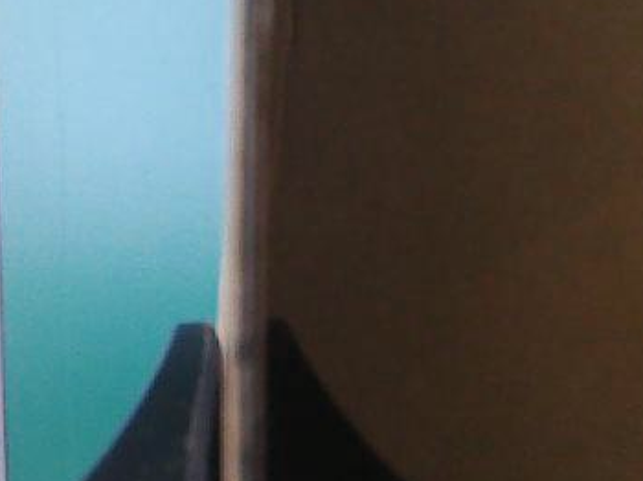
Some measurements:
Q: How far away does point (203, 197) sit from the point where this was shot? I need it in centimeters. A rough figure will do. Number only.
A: 37
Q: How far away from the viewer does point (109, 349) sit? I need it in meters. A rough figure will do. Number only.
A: 0.41
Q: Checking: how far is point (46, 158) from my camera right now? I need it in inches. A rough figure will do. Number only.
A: 17
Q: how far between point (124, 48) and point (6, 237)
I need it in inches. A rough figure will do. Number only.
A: 5
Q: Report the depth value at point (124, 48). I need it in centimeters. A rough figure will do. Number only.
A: 39
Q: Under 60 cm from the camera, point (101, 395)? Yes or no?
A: yes
